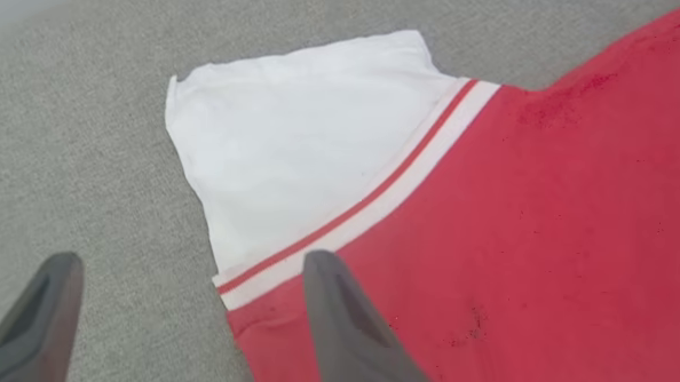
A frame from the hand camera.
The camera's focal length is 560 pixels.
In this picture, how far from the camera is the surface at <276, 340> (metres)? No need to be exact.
0.24m or so.

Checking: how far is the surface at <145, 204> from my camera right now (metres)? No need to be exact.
The depth is 0.27m.

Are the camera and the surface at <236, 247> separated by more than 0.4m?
no

